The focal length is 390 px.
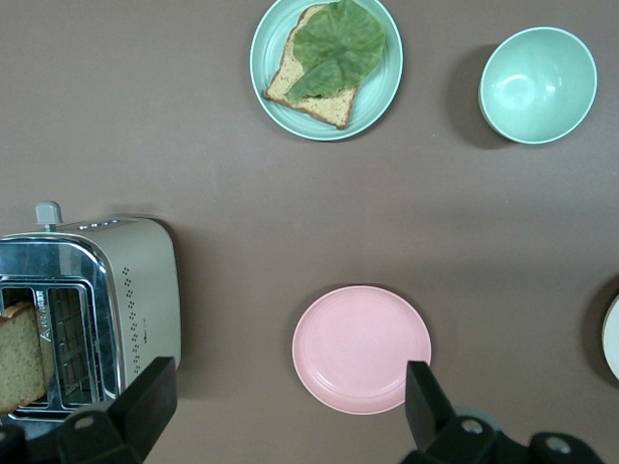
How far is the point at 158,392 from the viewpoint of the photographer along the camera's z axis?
0.14m

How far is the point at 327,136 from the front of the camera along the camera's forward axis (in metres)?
0.53

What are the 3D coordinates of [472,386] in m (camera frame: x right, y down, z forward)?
(0.244, 0.231, 0.572)

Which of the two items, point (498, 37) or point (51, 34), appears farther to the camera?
point (51, 34)

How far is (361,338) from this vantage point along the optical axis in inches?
22.58

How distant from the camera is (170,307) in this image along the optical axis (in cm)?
54.2

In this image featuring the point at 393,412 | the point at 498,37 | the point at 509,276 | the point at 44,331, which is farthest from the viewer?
the point at 393,412

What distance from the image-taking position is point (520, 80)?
1.638 feet

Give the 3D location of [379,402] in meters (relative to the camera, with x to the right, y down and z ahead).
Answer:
(0.104, 0.254, 0.574)

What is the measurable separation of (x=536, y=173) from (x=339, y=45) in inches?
12.38

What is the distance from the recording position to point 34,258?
40.6cm

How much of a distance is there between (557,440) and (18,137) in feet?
2.33

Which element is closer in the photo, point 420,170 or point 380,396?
point 420,170

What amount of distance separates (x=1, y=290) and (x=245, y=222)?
0.29 meters

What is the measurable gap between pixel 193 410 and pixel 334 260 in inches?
13.04

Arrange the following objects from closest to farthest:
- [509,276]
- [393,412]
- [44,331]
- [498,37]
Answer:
[44,331] < [498,37] < [509,276] < [393,412]

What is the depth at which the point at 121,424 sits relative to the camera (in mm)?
115

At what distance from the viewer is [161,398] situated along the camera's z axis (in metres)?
0.14

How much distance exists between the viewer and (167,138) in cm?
55.8

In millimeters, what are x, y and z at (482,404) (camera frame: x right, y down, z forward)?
(261, 259, 575)

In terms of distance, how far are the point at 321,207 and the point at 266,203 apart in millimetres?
78

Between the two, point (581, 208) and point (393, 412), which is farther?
point (393, 412)

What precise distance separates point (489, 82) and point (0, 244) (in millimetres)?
594
